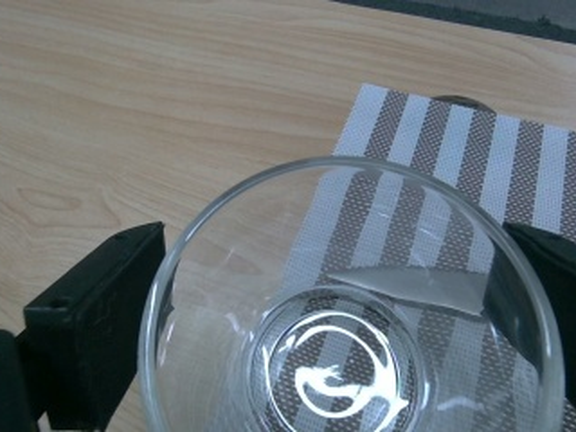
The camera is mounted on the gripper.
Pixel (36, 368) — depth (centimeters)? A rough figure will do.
6 cm.

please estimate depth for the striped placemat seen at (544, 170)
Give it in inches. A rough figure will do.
7 in.

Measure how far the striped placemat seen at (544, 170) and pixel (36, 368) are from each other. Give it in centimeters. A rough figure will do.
20 cm.

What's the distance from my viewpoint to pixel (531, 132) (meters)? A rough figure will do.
0.19 m.

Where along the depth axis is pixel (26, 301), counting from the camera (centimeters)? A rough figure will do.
17 cm.

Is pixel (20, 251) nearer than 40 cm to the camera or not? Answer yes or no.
Yes.

